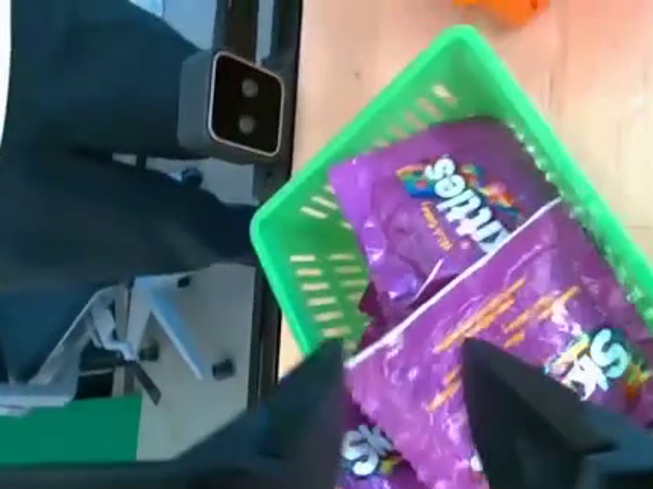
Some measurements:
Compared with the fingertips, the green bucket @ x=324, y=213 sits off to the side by 1.1 in left.
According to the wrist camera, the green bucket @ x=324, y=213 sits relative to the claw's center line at 0.3 in up.
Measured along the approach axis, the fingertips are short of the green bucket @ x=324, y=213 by 4.1 in.
